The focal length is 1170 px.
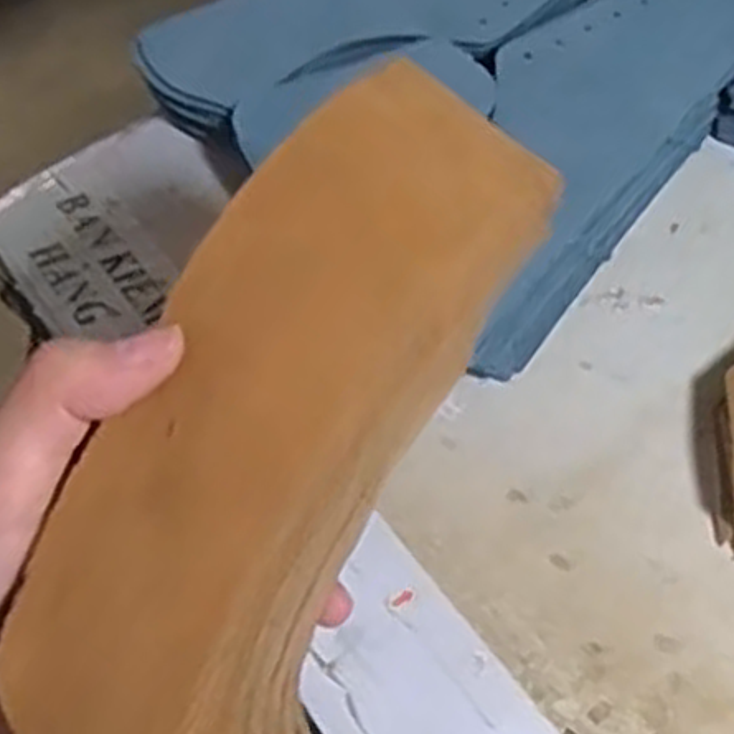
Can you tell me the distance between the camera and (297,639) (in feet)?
0.808

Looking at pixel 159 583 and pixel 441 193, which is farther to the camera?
pixel 441 193

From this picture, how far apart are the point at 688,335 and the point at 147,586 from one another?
273 millimetres

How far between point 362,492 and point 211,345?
4.5 cm

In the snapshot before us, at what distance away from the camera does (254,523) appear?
0.756ft

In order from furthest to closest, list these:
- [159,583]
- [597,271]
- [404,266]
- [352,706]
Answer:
[597,271] > [352,706] > [404,266] > [159,583]

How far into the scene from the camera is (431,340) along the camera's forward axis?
0.256m

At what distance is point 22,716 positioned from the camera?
0.245 meters

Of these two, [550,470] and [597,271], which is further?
[597,271]

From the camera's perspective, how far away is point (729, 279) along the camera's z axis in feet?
1.497

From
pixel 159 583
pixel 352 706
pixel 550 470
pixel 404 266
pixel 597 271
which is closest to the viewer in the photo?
pixel 159 583

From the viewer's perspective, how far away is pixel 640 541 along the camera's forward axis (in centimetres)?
40.1

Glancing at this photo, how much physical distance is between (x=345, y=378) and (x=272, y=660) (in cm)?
5.8

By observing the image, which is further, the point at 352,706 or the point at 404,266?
the point at 352,706

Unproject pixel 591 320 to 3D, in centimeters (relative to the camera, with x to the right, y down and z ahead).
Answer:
(8.7, -1.8, 45.0)

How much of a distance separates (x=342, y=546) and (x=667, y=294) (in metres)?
0.246

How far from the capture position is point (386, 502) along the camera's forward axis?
415mm

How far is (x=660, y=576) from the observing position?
1.293 ft

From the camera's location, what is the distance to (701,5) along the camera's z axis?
0.504 meters

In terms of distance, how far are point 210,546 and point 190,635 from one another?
1.7cm

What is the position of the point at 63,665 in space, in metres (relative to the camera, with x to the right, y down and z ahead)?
(-0.060, 0.059, 0.240)

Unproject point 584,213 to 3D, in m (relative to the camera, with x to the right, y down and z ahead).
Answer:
(0.085, -0.060, 0.448)

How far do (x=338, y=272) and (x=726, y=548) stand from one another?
207 millimetres
